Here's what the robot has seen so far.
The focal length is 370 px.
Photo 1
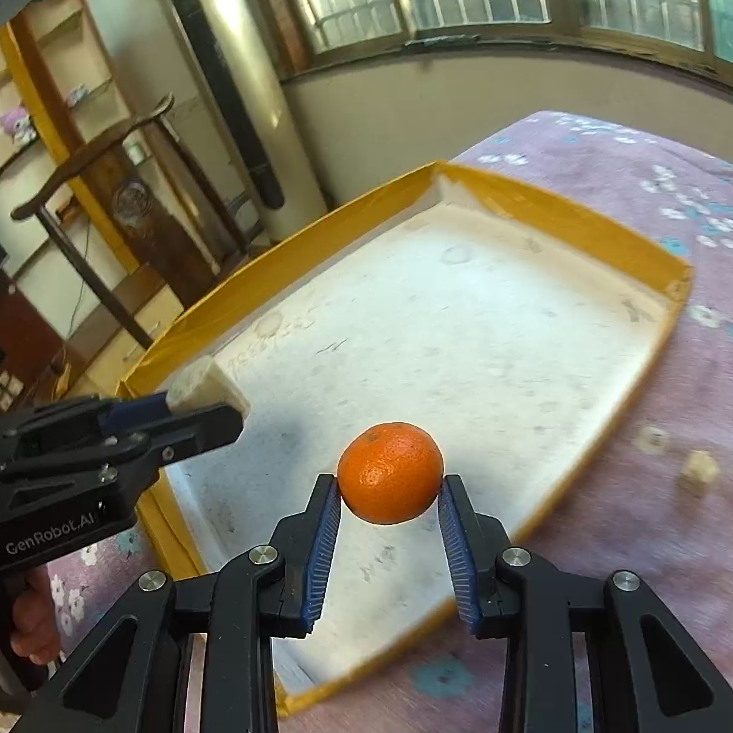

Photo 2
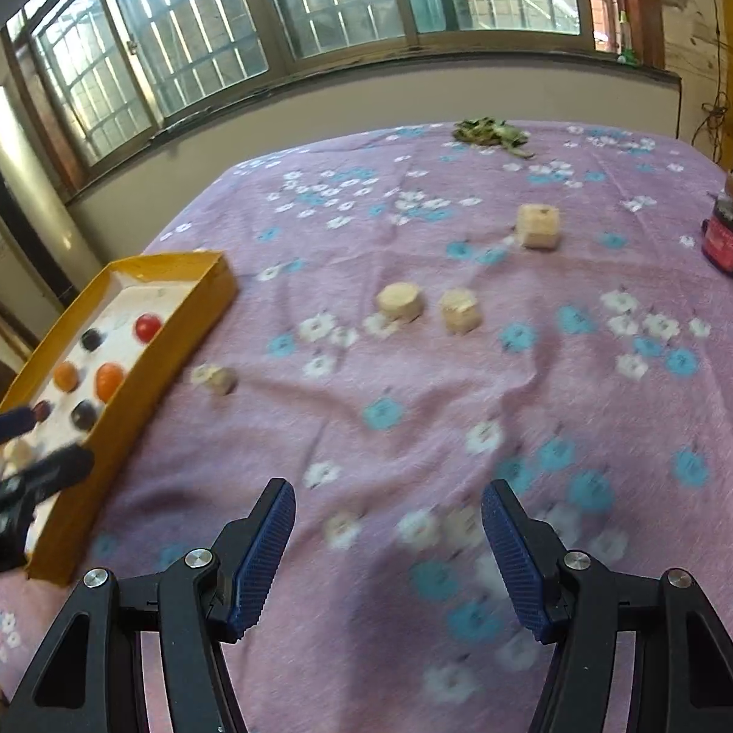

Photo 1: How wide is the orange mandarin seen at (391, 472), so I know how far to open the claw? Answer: 33 millimeters.
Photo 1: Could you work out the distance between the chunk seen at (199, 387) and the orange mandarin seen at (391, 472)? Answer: 90 millimeters.
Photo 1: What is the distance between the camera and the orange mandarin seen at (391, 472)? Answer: 107 millimeters.
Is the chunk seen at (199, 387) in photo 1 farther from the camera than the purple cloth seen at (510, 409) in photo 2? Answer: Nope.
